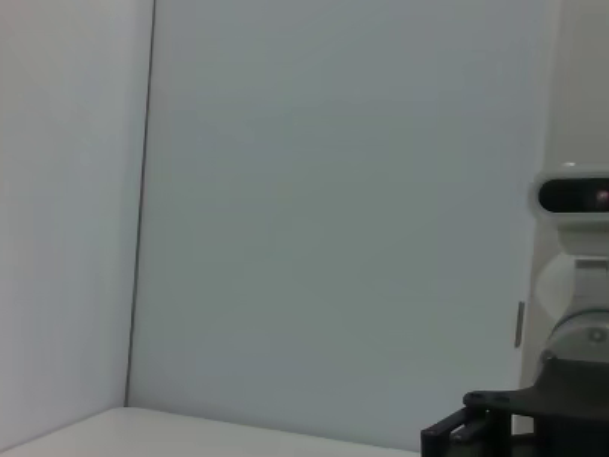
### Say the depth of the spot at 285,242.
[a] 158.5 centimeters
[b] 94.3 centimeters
[b] 94.3 centimeters

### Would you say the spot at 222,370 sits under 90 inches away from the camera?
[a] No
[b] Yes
[b] Yes

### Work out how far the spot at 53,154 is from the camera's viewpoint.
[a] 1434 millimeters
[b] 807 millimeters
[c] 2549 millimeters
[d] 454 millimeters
[b] 807 millimeters

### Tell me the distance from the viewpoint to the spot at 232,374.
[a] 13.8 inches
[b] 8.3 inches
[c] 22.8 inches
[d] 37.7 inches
[d] 37.7 inches

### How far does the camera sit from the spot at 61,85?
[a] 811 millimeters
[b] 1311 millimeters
[a] 811 millimeters

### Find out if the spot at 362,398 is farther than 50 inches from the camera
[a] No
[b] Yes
[a] No

